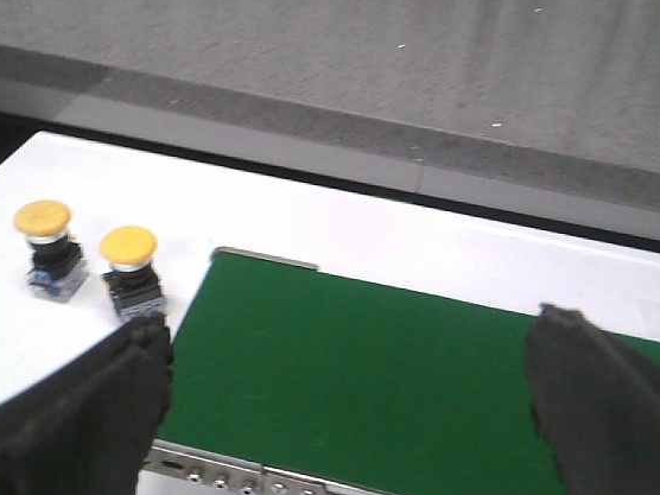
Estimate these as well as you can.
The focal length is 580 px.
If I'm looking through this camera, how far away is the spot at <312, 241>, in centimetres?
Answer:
55.4
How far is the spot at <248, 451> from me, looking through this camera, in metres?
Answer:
0.324
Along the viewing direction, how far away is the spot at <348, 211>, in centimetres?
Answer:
59.3
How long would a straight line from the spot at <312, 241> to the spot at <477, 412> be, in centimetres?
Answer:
24.8
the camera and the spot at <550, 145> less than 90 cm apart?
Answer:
yes
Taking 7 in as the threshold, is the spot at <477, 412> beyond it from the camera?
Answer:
yes
